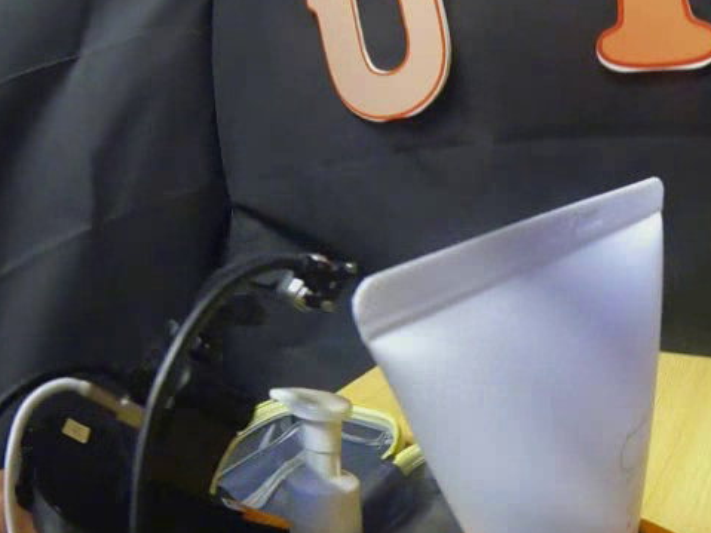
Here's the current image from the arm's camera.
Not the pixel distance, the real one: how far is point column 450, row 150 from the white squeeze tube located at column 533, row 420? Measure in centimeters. 52.8cm
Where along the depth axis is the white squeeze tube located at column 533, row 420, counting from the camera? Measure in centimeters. 6.4cm
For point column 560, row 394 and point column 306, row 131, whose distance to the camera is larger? point column 306, row 131
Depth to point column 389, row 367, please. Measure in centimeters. 6.6cm
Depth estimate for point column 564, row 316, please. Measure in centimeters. 6.1cm
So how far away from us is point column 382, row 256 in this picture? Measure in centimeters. 73.4cm
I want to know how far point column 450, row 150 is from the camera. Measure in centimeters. 55.3cm
